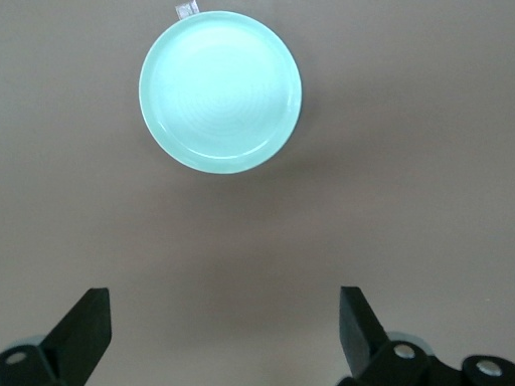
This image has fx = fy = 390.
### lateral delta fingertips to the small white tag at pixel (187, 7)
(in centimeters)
6 centimeters to the left

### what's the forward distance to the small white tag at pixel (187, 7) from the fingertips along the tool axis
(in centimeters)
29 centimeters

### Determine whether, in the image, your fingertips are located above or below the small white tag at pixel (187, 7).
below

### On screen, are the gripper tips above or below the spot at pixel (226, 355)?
above

